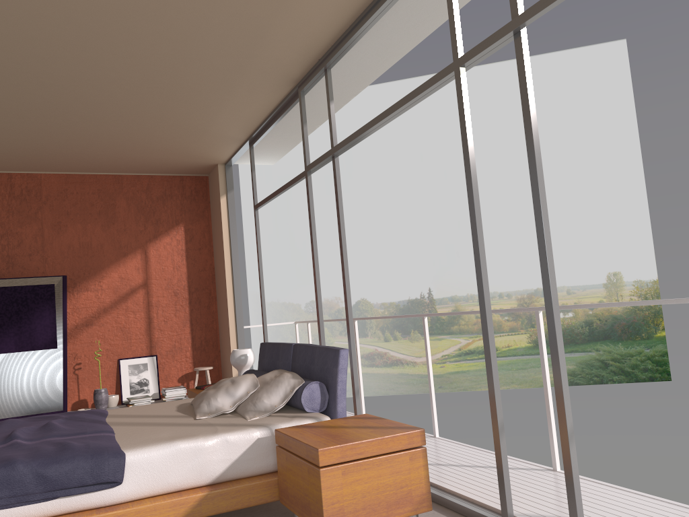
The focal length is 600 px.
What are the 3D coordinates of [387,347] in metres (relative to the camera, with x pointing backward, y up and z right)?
(-23.94, -3.55, 1.71)

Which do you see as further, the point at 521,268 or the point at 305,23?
the point at 521,268

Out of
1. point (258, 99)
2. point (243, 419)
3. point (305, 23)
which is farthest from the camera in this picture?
point (258, 99)

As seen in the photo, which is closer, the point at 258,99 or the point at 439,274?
the point at 258,99

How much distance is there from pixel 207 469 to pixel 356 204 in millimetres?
21792

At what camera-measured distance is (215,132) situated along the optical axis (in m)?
6.31

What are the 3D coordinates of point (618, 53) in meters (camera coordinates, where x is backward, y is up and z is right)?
(-22.40, 7.69, 10.27)

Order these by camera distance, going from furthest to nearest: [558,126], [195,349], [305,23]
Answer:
[558,126]
[195,349]
[305,23]

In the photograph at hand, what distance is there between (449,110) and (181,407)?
21438mm

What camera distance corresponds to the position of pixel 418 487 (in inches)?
112

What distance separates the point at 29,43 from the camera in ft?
13.3

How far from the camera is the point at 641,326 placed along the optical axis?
2161cm

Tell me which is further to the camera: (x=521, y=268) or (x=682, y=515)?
(x=521, y=268)

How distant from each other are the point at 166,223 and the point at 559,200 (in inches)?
717

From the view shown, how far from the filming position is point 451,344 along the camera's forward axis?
23296mm

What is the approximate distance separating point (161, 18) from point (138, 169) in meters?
3.94

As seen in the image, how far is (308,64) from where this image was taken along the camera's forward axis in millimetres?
4807

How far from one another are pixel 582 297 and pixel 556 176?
4.66m

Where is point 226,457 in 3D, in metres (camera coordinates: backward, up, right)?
(-3.19, -1.06, -0.63)

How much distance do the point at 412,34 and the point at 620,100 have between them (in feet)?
68.2

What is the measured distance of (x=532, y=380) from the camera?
73.7 ft

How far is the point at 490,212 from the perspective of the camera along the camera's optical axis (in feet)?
76.2

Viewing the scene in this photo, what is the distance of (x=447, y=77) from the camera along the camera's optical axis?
3239 mm
